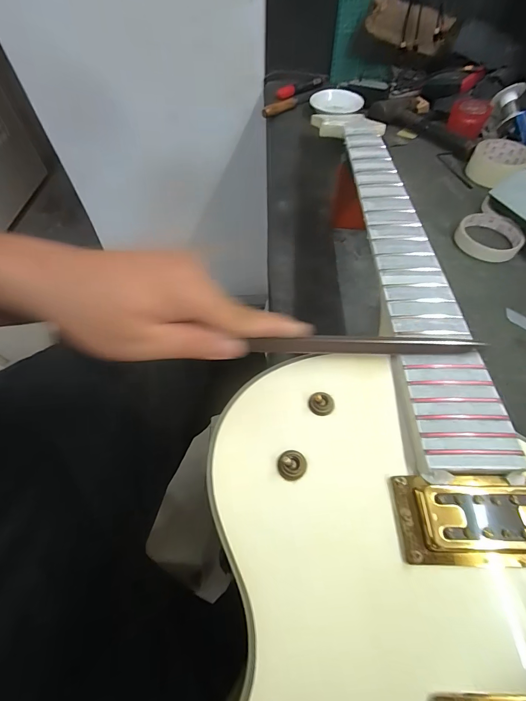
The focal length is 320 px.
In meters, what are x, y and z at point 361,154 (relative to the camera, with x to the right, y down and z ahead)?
(0.123, -0.243, 0.403)

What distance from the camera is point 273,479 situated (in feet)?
0.65

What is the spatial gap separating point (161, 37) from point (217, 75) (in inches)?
10.27

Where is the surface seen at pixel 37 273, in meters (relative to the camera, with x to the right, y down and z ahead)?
(-0.140, -0.048, 0.202)

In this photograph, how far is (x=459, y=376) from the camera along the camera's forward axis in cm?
21.8

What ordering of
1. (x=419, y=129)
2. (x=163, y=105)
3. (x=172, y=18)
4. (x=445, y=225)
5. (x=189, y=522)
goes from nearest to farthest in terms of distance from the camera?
(x=445, y=225) → (x=419, y=129) → (x=189, y=522) → (x=172, y=18) → (x=163, y=105)

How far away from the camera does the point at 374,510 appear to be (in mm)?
187

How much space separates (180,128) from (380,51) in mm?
1063

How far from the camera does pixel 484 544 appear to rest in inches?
6.56

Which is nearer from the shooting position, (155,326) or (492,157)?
(155,326)

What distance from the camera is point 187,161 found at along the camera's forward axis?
6.119 feet

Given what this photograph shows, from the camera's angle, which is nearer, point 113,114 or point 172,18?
point 172,18

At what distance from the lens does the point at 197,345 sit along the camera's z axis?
0.21 m

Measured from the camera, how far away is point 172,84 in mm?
1373

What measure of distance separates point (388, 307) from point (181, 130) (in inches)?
66.53

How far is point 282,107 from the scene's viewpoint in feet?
2.27

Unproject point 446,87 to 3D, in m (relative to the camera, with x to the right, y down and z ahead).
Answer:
(0.380, -0.544, 0.671)

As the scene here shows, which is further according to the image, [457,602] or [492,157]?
[492,157]

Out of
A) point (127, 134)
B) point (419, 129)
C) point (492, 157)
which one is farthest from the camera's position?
point (127, 134)

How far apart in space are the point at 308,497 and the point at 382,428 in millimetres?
63

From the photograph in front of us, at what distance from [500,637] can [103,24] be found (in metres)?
1.71

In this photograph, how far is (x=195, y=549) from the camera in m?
0.86

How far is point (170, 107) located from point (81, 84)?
380 millimetres
